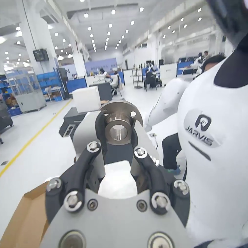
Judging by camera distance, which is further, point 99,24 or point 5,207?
point 99,24

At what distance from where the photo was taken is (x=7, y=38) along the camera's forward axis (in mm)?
4979

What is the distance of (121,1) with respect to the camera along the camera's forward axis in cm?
528.8

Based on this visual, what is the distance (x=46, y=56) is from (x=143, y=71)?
194.27 inches

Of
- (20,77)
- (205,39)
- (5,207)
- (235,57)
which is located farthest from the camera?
(205,39)

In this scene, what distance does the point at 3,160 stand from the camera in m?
2.084

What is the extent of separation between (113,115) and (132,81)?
24.620 ft

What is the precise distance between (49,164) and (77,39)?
7.598m

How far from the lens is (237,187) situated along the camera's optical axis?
0.711ft

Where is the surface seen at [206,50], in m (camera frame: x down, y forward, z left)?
(-4.012, 6.289, -4.526)

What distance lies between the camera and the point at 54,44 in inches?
246.49

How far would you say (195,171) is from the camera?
32.7 cm

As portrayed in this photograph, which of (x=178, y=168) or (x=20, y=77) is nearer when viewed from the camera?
(x=178, y=168)

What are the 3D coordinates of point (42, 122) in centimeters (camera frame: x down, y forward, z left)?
(-5.9, 376.1, 279.0)

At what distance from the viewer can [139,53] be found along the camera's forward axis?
282.25 inches

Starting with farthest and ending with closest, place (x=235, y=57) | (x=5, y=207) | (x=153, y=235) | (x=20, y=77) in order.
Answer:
(x=20, y=77) → (x=5, y=207) → (x=235, y=57) → (x=153, y=235)

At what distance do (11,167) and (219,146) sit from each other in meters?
2.869

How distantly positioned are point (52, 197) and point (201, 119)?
0.911 feet

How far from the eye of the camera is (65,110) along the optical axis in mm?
4779

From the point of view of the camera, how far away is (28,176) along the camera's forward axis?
66.64 inches

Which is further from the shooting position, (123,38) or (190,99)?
(123,38)

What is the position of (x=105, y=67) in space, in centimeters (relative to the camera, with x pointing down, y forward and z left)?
(-337.9, 686.6, 110.3)

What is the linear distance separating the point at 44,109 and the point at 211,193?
254.44 inches
